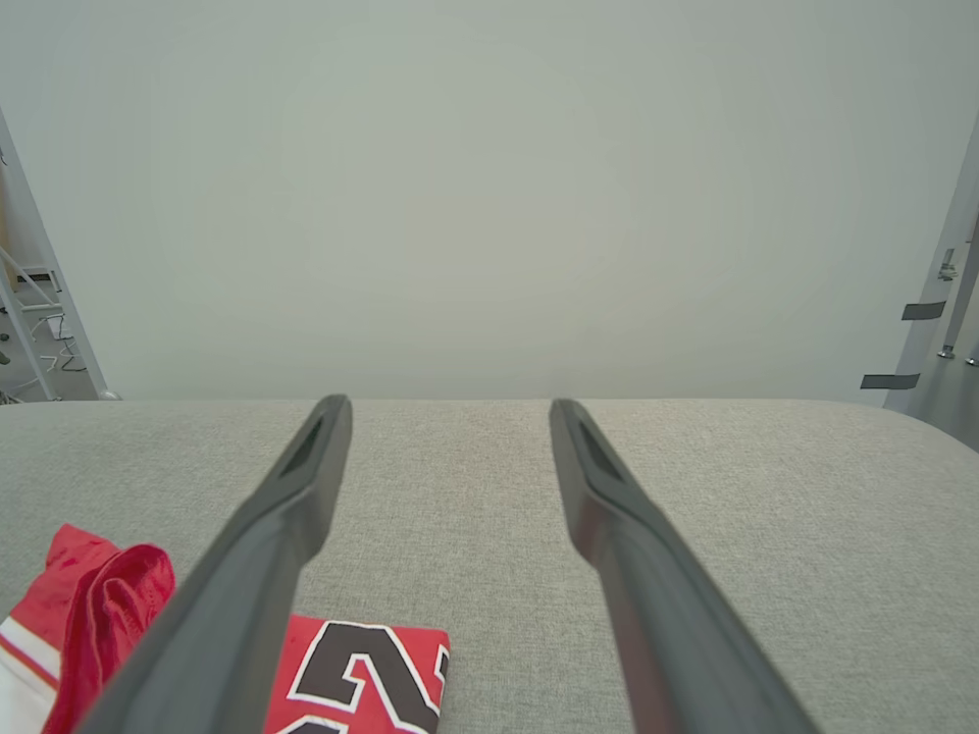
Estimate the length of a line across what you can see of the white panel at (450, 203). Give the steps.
Actual size ~ 118.6 cm
Edge pixels: (38, 203), (950, 203)
Apparent size = 950 - 38 = 912 px
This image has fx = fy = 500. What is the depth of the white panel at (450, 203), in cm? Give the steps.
Depth = focal length * actual size / apparent size = 500 * 118.6 / 912 = 65.0 cm
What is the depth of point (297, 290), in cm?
71.3
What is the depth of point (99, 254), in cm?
76.0
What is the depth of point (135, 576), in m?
0.229
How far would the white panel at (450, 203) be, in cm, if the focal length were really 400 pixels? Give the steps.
Depth = focal length * actual size / apparent size = 400 * 118.6 / 912 = 52.0 cm
